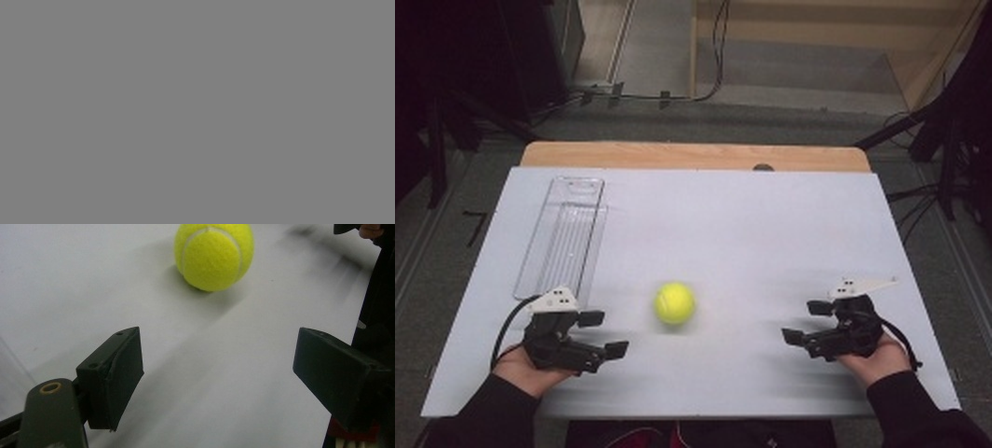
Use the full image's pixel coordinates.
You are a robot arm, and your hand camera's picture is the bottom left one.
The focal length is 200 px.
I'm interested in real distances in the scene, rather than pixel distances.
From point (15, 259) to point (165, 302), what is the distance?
0.111m

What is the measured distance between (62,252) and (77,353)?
0.091m

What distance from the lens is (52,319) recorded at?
0.434ft

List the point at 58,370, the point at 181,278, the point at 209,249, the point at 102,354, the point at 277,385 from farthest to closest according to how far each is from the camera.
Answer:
the point at 181,278
the point at 277,385
the point at 209,249
the point at 58,370
the point at 102,354

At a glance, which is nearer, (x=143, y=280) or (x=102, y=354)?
(x=102, y=354)

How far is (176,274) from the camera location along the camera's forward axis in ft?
0.626

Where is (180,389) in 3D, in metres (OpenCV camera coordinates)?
(-0.012, 0.036, 0.138)

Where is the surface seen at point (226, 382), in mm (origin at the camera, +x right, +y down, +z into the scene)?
(22, 35, 153)

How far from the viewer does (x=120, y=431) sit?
0.114 meters

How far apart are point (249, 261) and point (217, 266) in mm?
32

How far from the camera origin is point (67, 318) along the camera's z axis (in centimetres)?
13.6

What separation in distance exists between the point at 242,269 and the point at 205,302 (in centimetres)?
4.5

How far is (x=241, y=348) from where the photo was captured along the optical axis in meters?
0.173

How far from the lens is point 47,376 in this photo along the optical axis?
0.379 ft

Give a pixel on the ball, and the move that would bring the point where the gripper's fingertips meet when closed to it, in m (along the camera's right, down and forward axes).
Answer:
[213,255], offset (0.002, -0.059, 0.031)

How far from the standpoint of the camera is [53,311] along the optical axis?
0.443 ft

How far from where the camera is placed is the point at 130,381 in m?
0.085

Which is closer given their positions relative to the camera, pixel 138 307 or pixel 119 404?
pixel 119 404
